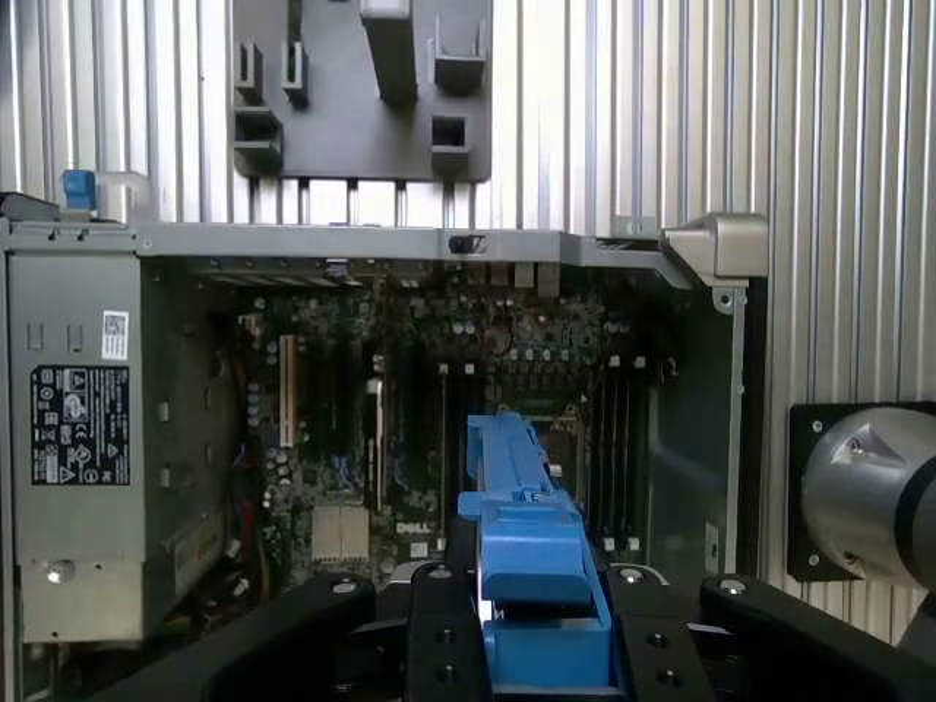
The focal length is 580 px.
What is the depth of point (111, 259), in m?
0.303
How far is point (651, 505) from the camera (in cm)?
48.0
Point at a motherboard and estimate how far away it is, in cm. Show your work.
Position in the image: (340, 468)
Edge pixels: (252, 441), (625, 408)
Size in pixels = √((625 - 252)² + (441 - 408)²) = 374 px
Real size ≈ 30.2 cm
Depth = focal length × real size / size in pixels = 580 × 30.2 / 374 = 46.8 cm
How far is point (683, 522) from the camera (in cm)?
41.8
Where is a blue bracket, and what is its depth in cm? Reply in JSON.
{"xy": [537, 562], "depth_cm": 10.7}
